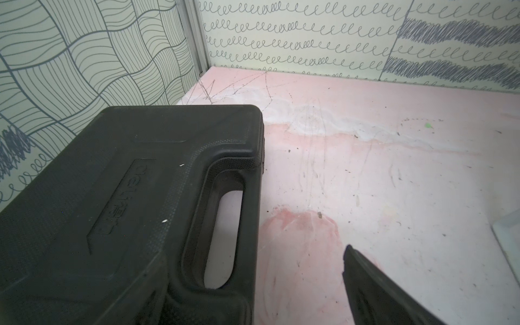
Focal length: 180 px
Operator: How deep is the flat black plastic case at (126, 196) relative to the fingertips, in the gripper's pointing direction? I need it in cm.
Robot: 4.1 cm
Operator: Determine whether the flat black plastic case at (126, 196) is positioned to the right of the gripper in the frame.
Robot: No
